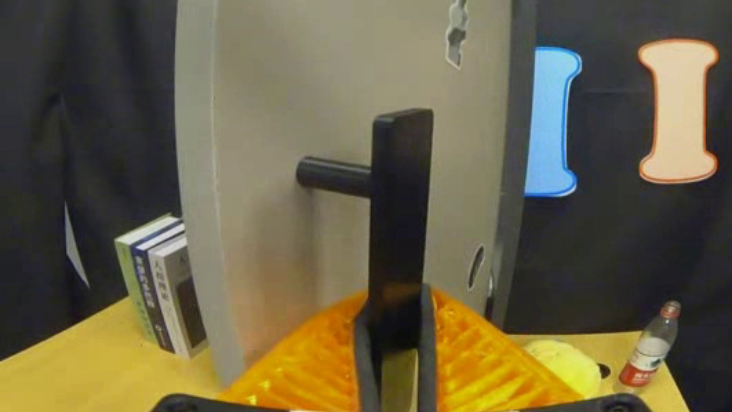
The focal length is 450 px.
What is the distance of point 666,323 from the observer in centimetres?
57.5

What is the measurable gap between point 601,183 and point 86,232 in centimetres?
119.0

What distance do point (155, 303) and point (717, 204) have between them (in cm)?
102.4

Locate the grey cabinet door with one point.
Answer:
(327, 54)

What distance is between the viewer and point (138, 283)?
26.85 inches

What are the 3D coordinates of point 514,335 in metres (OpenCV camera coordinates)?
(0.298, 0.325, 0.883)

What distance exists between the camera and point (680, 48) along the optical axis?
61.2cm

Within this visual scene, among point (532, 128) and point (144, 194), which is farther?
point (144, 194)

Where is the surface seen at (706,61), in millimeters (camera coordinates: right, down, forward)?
(610, -263, 601)

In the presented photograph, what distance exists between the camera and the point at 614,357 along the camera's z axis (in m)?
0.742

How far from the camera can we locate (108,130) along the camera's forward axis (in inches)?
36.83

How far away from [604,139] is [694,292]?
0.437 metres

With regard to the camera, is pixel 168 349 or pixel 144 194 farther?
pixel 144 194

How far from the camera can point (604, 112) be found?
27.42 inches

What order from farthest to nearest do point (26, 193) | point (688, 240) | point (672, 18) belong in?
point (26, 193) → point (688, 240) → point (672, 18)

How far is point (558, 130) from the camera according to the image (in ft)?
2.393

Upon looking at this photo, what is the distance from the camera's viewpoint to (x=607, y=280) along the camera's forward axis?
2.606 feet

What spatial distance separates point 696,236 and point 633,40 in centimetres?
45.2
